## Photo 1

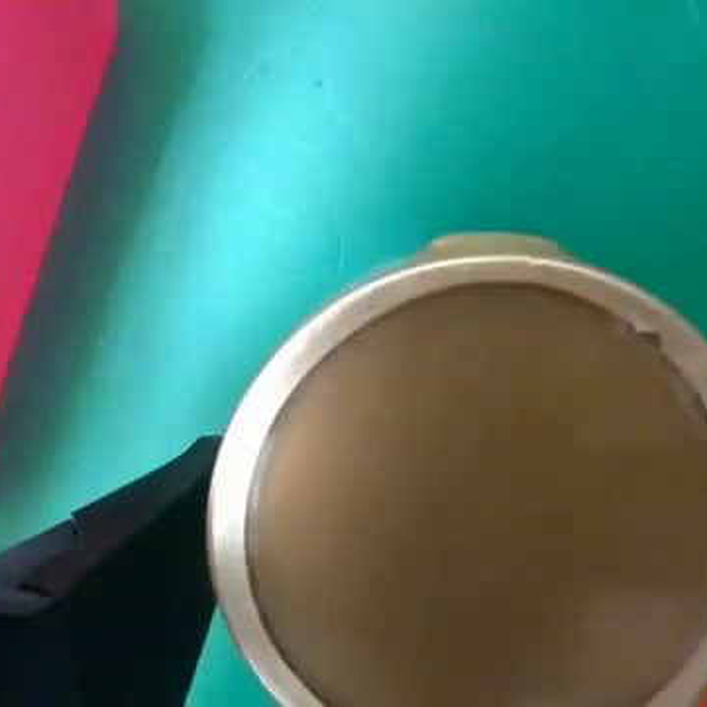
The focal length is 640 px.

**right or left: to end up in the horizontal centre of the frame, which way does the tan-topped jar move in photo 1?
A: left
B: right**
A

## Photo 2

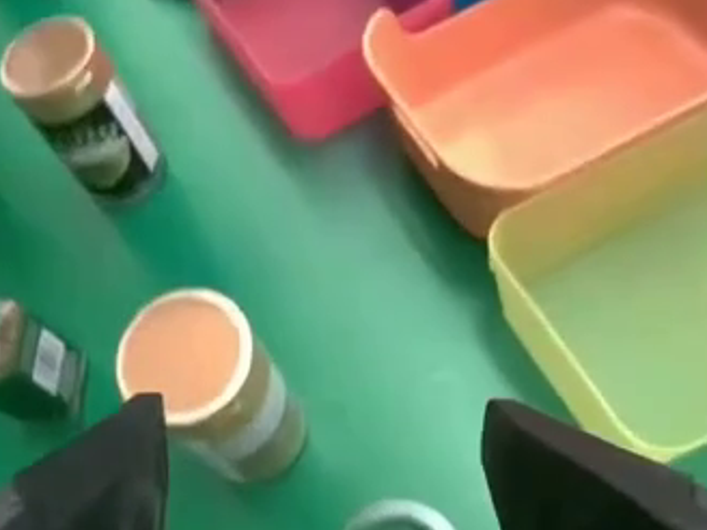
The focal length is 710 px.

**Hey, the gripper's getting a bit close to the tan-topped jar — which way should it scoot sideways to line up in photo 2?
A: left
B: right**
A

